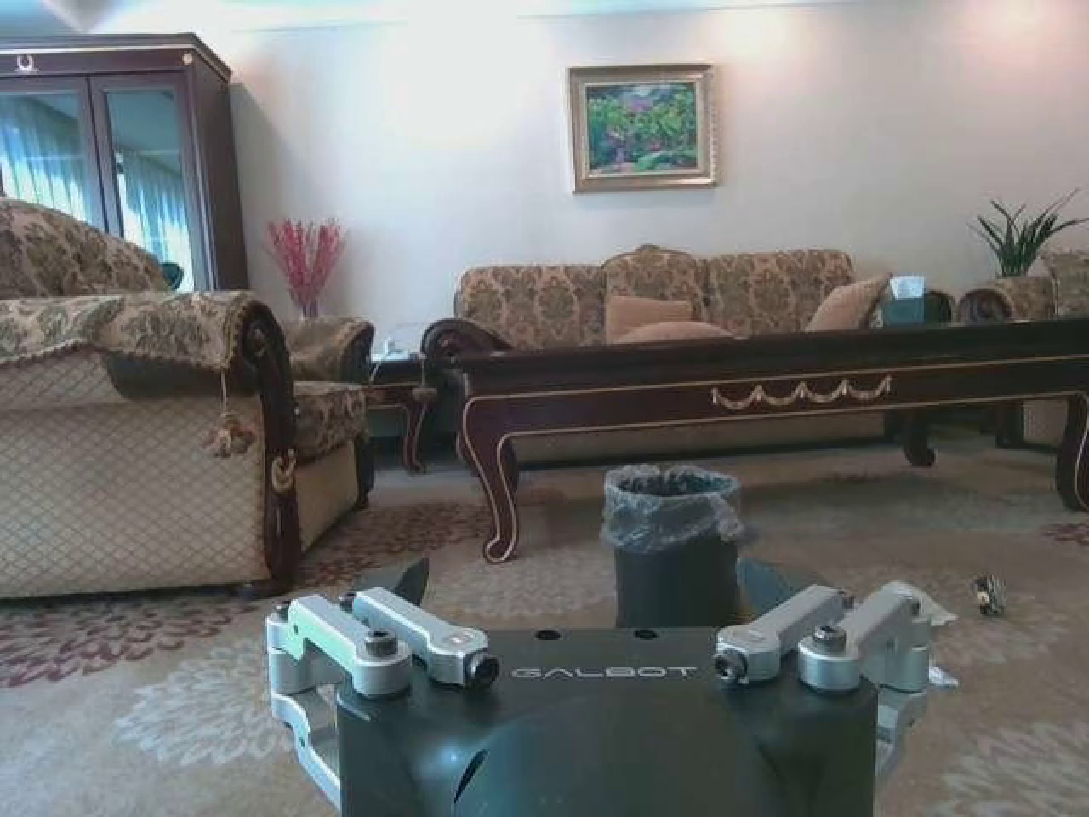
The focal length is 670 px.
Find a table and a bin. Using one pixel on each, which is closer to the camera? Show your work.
Table: at (768, 366), depth ≈ 164.9 cm
Bin: at (674, 543), depth ≈ 108.3 cm
Comparison: 108.3 < 164.9
Answer: bin
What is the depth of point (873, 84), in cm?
374.4
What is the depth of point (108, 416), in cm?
139.3
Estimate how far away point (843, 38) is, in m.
3.71
